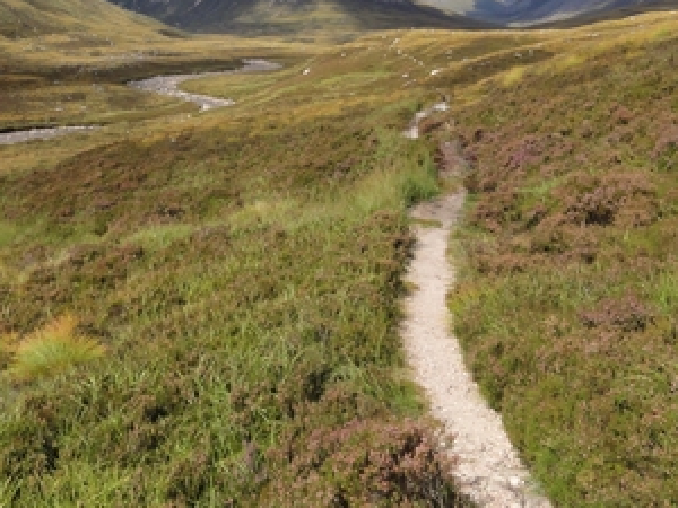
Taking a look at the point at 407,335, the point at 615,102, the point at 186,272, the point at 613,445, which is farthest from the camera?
the point at 615,102

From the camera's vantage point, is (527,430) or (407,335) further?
(407,335)

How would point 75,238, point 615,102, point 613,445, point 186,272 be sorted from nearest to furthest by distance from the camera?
point 613,445 < point 186,272 < point 615,102 < point 75,238

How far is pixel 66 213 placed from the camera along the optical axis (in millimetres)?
31828

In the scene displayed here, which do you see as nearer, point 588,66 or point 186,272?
point 186,272

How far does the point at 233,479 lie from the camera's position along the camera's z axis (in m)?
7.46

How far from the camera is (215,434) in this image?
8.27 m

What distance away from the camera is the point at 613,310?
34.3 feet

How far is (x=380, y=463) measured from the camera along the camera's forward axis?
7.17m

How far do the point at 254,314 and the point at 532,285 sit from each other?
5097 mm

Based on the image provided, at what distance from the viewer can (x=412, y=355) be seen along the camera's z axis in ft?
36.9

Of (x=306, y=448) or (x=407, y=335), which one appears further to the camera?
(x=407, y=335)

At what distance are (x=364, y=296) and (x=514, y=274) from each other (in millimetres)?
3187

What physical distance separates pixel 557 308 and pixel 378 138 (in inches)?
852

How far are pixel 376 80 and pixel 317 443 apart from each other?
6855cm

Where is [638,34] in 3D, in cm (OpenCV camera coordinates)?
(1873, -1421, 4241)

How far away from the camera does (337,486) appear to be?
7.03 meters

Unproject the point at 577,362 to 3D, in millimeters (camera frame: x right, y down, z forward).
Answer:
(3035, 1338, 9360)

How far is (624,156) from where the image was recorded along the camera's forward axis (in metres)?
18.9

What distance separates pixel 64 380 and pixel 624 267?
31.4 ft

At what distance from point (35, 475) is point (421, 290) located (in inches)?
353

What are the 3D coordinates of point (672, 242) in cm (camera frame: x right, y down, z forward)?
(567, -32, 1232)

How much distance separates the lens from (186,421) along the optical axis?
8.55 metres
